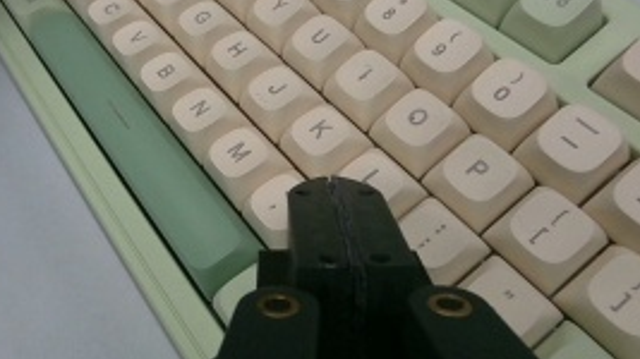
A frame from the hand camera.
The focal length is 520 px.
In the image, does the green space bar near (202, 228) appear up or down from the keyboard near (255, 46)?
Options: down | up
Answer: down
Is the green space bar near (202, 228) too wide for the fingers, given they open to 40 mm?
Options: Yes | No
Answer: No
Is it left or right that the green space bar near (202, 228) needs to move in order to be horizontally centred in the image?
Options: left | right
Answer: right
